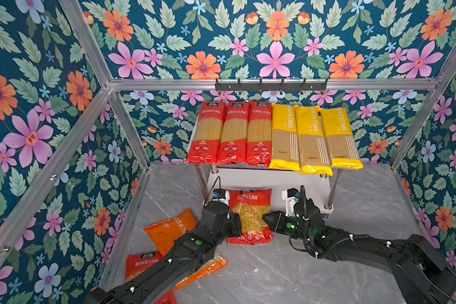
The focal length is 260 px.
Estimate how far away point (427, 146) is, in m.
1.050
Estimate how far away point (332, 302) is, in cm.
84.5
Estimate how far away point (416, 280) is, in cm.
46.7
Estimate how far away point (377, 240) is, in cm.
56.5
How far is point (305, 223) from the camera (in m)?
0.690
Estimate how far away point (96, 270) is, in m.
0.921
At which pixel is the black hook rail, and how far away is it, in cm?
(239, 87), 93.5 cm
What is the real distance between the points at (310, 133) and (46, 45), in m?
0.764
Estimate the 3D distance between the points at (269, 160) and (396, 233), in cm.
62.5
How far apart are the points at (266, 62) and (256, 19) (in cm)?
13.7
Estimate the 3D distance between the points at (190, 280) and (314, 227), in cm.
46.0
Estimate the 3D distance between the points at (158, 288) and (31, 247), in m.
0.419
